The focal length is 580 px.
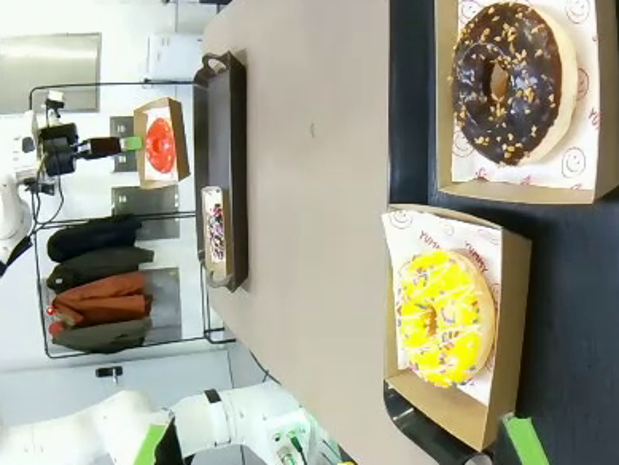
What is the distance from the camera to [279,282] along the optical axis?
2.568ft

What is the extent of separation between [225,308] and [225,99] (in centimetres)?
38.7

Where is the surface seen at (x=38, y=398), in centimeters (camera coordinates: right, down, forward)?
(-205.8, 122.5, 392.1)

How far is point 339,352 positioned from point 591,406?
35.5 cm

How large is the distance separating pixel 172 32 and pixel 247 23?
3.588 meters

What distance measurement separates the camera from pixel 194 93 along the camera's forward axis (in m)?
1.139

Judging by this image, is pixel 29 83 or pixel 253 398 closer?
pixel 253 398

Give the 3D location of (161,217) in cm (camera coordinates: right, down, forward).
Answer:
(-111.5, -12.2, 427.0)

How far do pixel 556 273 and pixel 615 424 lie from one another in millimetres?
95

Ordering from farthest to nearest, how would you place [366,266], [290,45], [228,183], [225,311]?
[225,311] → [228,183] → [290,45] → [366,266]

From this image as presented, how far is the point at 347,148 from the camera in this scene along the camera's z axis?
1.872 feet

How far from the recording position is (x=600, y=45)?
0.254m

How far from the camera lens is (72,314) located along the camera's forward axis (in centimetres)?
389.2

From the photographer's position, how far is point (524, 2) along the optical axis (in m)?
0.311

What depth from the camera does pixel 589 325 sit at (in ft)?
0.970

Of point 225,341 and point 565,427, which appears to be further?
point 225,341

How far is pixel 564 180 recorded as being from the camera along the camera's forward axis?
290mm
